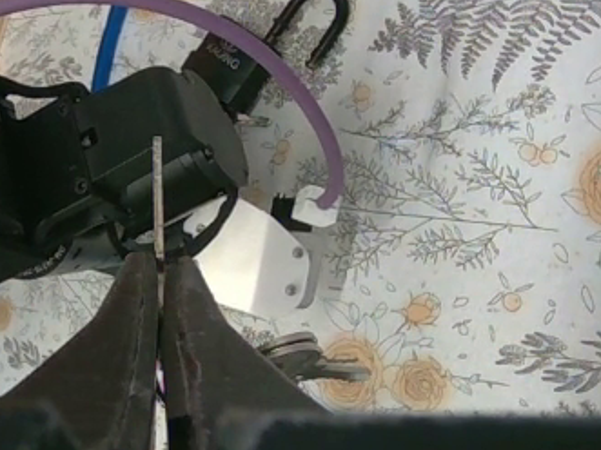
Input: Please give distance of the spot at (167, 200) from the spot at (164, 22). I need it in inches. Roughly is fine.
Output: 12
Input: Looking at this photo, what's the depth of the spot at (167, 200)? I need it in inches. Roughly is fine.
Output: 13
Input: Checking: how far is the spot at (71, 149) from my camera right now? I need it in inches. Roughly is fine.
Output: 12
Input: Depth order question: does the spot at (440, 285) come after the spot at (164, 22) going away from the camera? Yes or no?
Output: no
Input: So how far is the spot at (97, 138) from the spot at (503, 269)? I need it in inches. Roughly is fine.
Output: 9
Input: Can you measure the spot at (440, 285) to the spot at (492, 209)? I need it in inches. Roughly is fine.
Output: 2
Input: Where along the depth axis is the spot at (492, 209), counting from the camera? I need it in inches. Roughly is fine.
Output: 17
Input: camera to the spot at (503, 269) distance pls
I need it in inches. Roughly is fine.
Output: 17
